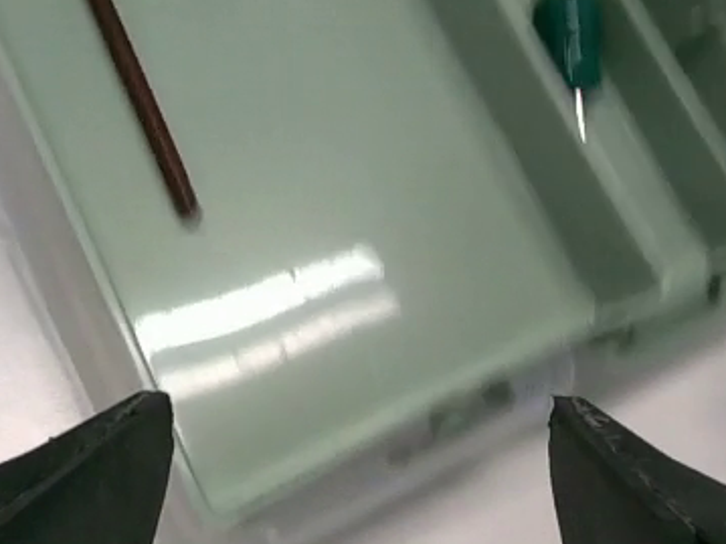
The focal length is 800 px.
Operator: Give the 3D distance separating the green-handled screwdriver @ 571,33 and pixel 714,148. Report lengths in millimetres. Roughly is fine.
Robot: approx. 89 mm
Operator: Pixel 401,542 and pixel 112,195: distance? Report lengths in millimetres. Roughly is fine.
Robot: approx. 273 mm
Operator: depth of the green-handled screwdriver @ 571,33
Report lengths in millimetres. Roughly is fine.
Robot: approx. 391 mm
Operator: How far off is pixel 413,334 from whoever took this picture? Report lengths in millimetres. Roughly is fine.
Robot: approx. 276 mm
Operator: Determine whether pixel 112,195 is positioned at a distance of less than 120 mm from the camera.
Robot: no
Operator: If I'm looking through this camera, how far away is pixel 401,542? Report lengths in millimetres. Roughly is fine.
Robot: approx. 444 mm
